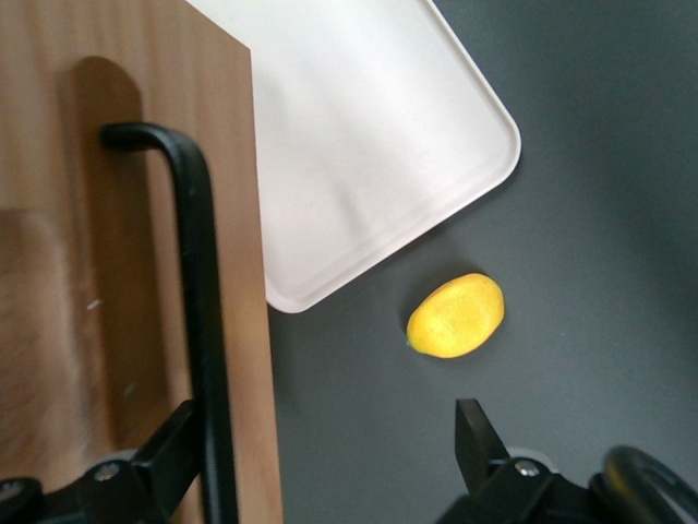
Between point 112,230 and point 369,321, the more distant from the lens is point 369,321.
A straight line from point 5,335 to point 407,218 would be 29.6 cm long.
The range from the camera to point 380,332 is 39.2 cm.
The real-world distance between point 24,500 and point 380,332 is approximately 31.9 cm.
The camera depth at point 5,335 is 11.6 cm.
Between point 407,218 and point 24,500, the one more in the foreground is point 24,500.
Seen from the camera, point 520,131 lies at a depth of 33.4 cm.
